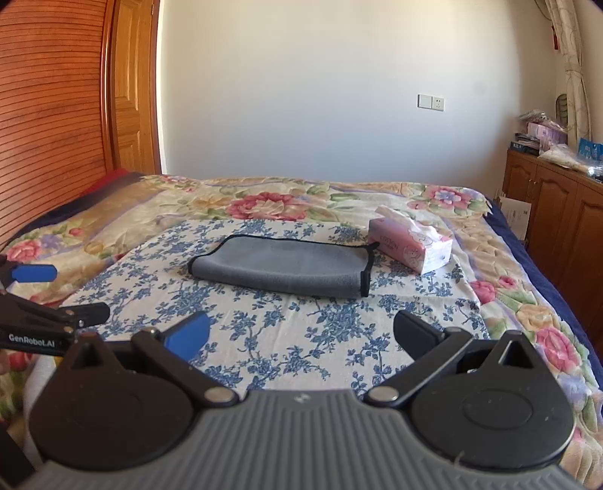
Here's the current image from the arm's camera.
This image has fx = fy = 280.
distant one of the point at <124, 126>, the point at <108, 218> = the point at <124, 126>
estimated 3D distance, the point at <108, 218> to the point at <286, 204> = 23.1 inches
the point at <286, 204> depth estimate = 35.0 inches
the point at <124, 126> to the point at <413, 377> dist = 82.4 inches
